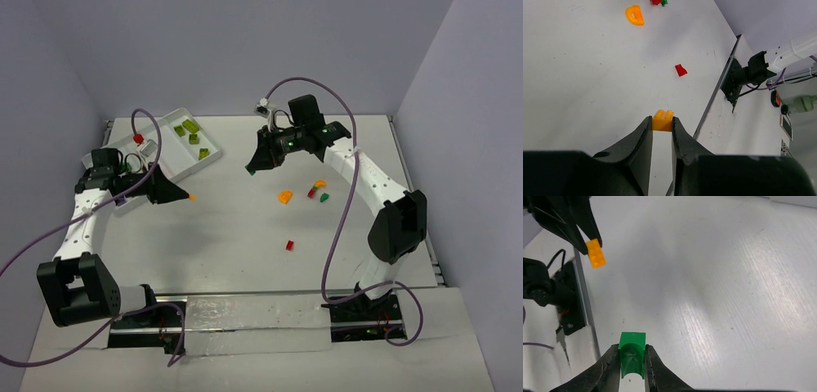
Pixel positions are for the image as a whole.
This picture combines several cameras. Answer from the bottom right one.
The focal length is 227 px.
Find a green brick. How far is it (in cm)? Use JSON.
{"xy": [631, 350], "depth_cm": 13.4}
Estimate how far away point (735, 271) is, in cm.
36.9
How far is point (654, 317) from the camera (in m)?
0.44
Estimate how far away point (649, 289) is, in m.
0.46
